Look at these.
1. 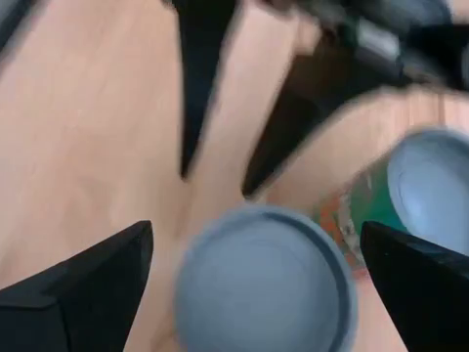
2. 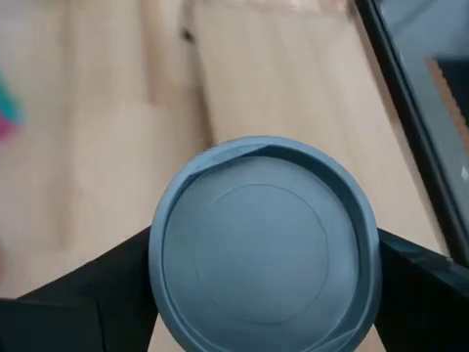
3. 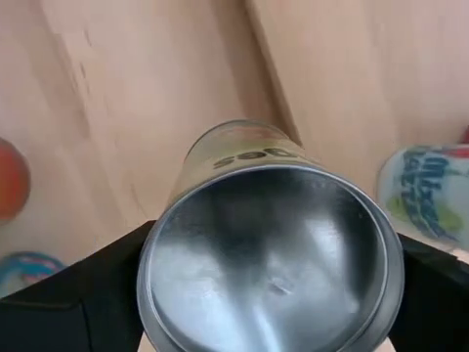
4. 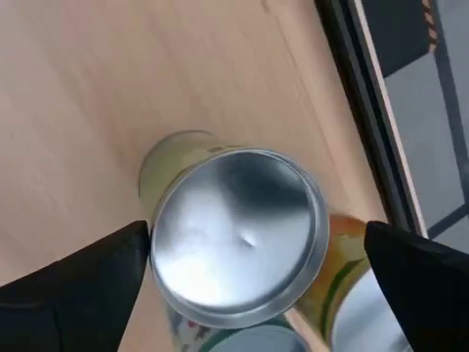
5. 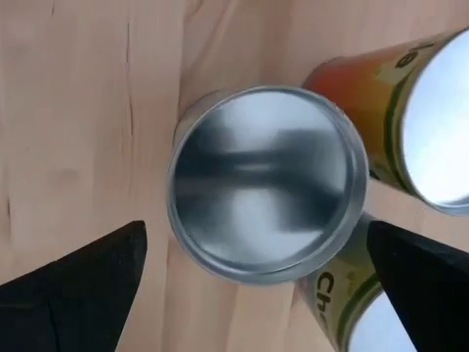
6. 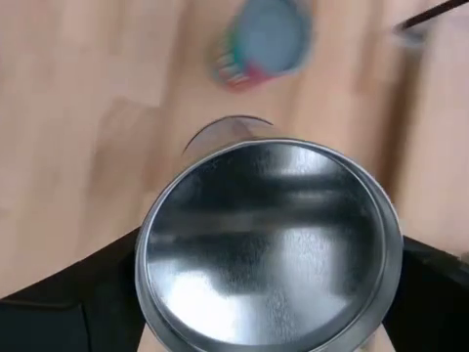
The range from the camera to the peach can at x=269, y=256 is 3.7 in.
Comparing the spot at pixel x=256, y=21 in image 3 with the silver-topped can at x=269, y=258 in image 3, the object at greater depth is the spot at pixel x=256, y=21 in image 3.
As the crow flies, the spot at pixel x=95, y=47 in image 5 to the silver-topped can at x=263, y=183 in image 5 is 5.2 in.
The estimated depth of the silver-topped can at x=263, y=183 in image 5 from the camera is 4.0 in.
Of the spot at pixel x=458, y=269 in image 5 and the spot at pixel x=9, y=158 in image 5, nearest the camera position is the spot at pixel x=458, y=269 in image 5.
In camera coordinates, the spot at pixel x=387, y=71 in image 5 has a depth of 4.8 in.
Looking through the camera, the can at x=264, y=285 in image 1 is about 4.8 in away.
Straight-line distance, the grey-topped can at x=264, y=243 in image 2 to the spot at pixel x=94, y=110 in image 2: 10.7 in.
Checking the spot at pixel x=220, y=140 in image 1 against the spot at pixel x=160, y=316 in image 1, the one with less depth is the spot at pixel x=160, y=316 in image 1.
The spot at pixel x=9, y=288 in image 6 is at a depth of 10.5 in.
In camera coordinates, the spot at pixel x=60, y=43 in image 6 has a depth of 10.5 in.
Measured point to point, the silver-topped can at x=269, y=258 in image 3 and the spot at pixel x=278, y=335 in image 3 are 0.9 in apart.
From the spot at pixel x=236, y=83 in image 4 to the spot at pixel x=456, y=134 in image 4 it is 60.1 in.
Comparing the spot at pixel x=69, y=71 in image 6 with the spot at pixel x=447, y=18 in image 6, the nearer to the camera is the spot at pixel x=69, y=71 in image 6.
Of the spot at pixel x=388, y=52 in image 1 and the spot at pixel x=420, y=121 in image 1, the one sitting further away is the spot at pixel x=420, y=121 in image 1.
